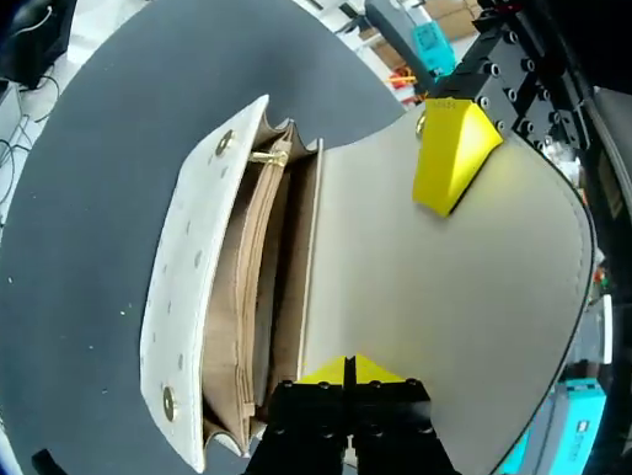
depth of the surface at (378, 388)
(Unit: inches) 2.9 inches.
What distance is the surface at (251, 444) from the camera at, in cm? 21.8 centimeters.
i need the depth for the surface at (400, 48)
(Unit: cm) 97.9 centimeters.
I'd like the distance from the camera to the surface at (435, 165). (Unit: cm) 7.7 centimeters.
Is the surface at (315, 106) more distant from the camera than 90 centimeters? No.
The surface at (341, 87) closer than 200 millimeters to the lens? No.
